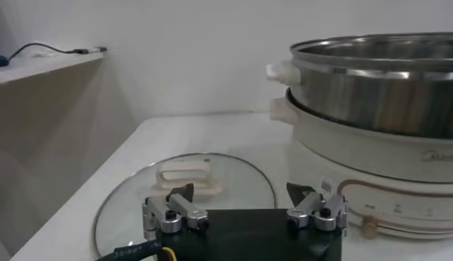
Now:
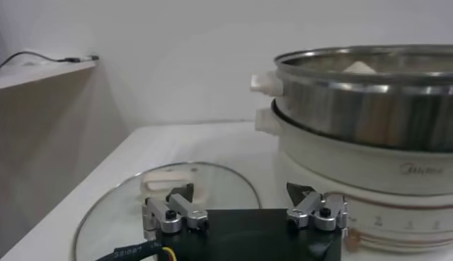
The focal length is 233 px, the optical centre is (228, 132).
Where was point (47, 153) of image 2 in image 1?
[58, 145]
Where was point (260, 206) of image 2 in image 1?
[274, 196]
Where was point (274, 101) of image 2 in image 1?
[289, 90]
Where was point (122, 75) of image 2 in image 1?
[130, 66]
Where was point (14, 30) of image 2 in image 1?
[22, 22]
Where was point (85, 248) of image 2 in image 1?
[104, 236]
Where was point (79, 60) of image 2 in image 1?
[87, 52]
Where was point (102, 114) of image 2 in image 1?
[112, 106]
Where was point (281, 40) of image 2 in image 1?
[291, 27]
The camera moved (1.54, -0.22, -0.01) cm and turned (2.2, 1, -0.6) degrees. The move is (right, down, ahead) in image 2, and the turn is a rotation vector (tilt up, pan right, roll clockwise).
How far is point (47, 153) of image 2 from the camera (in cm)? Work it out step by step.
Match in image 1: (58, 145)
Lens distortion: small
With the camera's turn undone = (58, 145) rotated by (-2.2, -1, 0.6) degrees = (51, 152)
Disparity in x = 51 - 47 = 4 px, too small to triangulate
Estimated depth: about 77.9 cm
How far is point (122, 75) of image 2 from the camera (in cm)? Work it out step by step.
Match in image 1: (130, 66)
Lens distortion: small
With the camera's turn undone = (130, 66) rotated by (-2.2, -1, 0.6) degrees = (127, 74)
Disparity in x = 127 - 122 = 5 px, too small to triangulate
Estimated depth: about 68.0 cm
